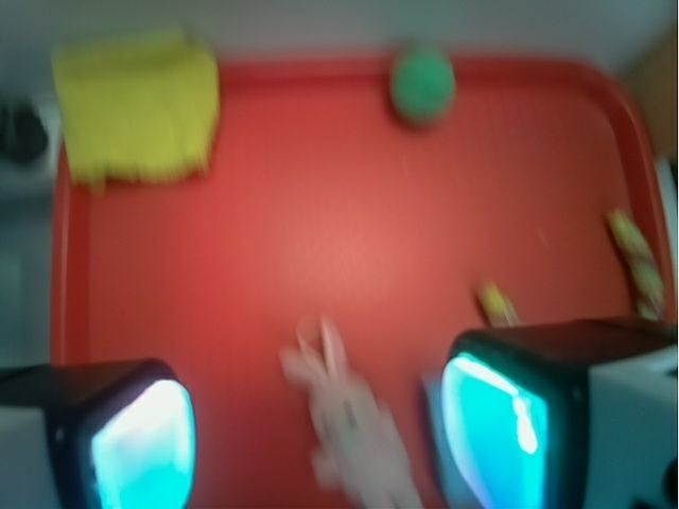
Q1. Find a yellow cloth and give the pixel.
A1. (135, 105)

Q2. Less than 10 centimeters from the camera: is that where the point at (319, 356) is? Write 1 for yes and 0 for no.
A2. 0

Q3. What's the as-the-crow-flies distance from the point at (77, 142) to the point at (268, 478)?
A3. 24 centimeters

